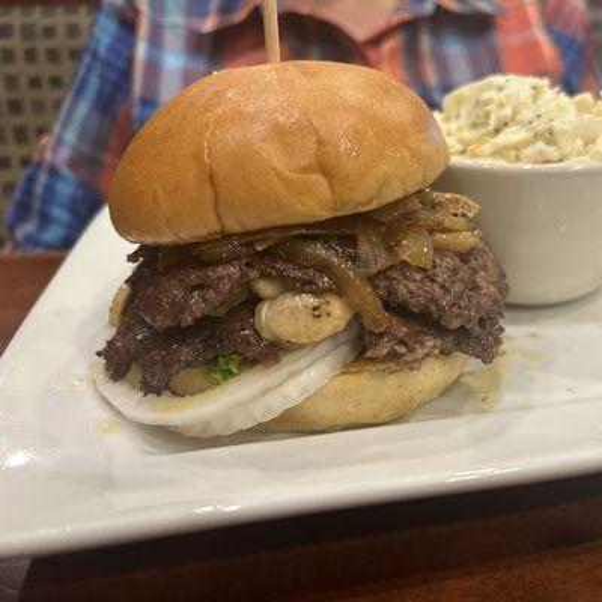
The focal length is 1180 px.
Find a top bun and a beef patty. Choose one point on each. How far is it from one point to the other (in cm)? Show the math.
Top bun: pixel (274, 152), depth ≈ 35.0 cm
Beef patty: pixel (208, 289), depth ≈ 35.6 cm
Difference across the image ≈ 4.6 cm
Depth difference = 35.6 - 35.0 = 0.6 cm
Total distance = √(difference across the image² + depth difference²) = √(4.6² + 0.6²) = 4.6 cm
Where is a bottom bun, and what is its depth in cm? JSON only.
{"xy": [369, 395], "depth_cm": 36.4}
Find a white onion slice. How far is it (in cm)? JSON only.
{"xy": [238, 392], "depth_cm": 35.5}
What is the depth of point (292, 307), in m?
0.354
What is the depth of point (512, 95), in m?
0.446
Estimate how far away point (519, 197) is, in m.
0.434
